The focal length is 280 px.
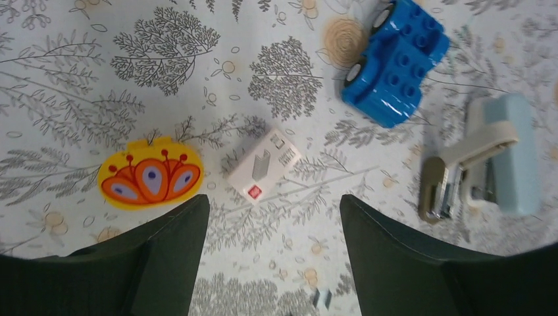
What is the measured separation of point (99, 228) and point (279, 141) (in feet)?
0.48

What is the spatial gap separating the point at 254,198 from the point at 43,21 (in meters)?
0.18

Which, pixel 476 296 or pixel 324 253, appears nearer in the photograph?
pixel 476 296

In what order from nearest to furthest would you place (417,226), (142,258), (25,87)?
(142,258), (25,87), (417,226)

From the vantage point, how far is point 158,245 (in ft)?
0.28

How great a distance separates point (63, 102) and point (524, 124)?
354 millimetres

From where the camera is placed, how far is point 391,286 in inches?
3.35

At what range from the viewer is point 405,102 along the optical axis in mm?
212

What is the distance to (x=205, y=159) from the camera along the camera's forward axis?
217mm

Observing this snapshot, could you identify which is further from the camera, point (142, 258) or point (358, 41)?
point (358, 41)

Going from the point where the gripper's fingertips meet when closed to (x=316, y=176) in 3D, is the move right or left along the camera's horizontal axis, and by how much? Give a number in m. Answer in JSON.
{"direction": "right", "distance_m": 0.033}

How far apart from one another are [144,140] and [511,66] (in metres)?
0.34

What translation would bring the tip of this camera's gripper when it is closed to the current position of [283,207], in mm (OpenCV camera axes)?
(5, 20, 88)

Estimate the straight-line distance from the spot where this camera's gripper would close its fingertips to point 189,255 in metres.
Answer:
0.05

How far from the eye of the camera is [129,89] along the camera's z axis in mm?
197

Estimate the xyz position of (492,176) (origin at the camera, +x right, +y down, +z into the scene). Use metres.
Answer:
(0.194, 0.014, 0.256)

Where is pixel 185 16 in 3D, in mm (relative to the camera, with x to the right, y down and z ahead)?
(-68, -103, 200)

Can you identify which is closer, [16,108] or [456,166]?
[16,108]

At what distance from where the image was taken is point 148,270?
79mm

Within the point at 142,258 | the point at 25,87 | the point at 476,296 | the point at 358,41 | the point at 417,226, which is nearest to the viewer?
the point at 476,296

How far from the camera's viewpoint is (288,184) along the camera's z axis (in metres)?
0.24

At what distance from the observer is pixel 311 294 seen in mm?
256

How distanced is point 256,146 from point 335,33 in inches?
4.44

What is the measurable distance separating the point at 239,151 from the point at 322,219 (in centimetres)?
9.4

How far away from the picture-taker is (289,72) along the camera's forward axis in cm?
22.3

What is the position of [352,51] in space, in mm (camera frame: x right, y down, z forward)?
(60, -91, 234)

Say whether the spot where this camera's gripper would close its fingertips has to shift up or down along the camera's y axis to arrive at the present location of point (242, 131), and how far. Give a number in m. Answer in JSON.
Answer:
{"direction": "up", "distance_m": 0.042}
